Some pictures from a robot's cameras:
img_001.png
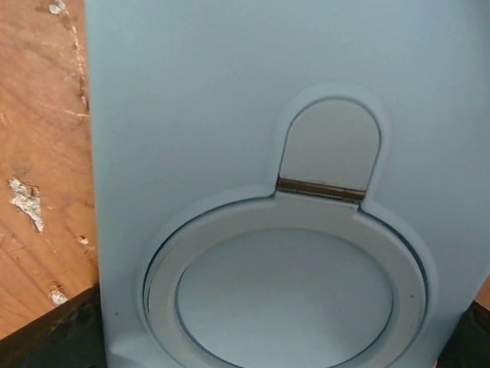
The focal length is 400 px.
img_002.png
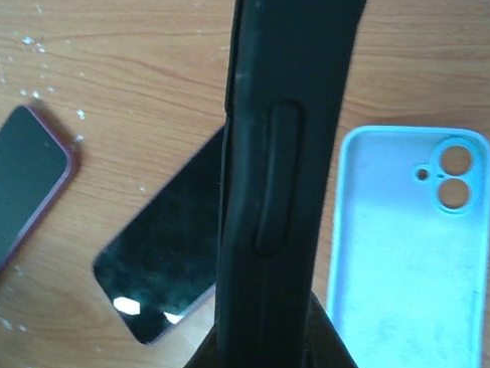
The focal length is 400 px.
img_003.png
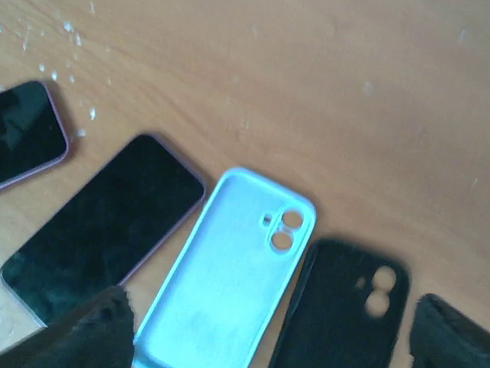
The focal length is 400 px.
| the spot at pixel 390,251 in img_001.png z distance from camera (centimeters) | 6.8 |
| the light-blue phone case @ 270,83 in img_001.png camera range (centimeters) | 5.6 |
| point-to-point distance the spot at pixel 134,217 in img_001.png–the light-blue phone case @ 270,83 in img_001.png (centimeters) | 3.3 |
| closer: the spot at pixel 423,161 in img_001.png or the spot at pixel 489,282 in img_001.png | spot at pixel 423,161 in img_001.png |
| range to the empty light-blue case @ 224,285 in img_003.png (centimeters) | 28.2 |
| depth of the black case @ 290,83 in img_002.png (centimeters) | 5.0 |
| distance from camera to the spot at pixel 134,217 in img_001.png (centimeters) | 6.9 |
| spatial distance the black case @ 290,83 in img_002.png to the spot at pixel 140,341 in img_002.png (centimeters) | 24.9 |
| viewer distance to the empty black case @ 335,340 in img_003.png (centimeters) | 27.2 |
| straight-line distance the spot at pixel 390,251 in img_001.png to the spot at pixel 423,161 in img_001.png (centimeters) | 1.7 |
